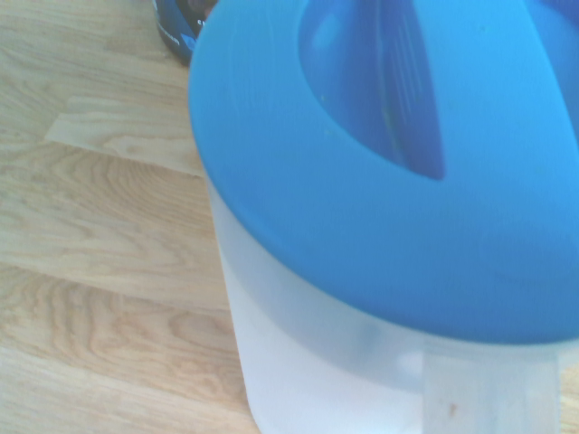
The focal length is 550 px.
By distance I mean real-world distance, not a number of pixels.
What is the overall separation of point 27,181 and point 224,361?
184 millimetres

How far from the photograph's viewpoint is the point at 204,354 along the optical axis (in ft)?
1.046

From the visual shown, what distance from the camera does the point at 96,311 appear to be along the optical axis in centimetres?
32.9

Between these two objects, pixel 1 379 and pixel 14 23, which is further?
pixel 14 23

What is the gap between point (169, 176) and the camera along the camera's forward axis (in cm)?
38.0

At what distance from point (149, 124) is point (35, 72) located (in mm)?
102

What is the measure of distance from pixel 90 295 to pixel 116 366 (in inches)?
1.90

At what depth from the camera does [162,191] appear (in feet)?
1.225

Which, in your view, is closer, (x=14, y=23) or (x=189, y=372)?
(x=189, y=372)

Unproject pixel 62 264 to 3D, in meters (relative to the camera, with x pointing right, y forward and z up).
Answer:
(-0.141, 0.343, -0.033)

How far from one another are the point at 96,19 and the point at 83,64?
0.051m

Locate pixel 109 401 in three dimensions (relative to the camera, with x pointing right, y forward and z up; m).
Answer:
(-0.099, 0.303, -0.104)

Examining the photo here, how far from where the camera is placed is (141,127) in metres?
0.400

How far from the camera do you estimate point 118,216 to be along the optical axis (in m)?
0.362

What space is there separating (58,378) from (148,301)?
2.49 inches

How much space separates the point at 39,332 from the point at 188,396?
96 millimetres

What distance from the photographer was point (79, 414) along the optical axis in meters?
0.299

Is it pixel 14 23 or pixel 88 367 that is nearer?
pixel 88 367

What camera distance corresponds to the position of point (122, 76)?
424 millimetres

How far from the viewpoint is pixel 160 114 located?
0.407 m

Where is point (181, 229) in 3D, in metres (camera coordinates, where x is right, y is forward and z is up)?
(-0.072, 0.359, -0.011)
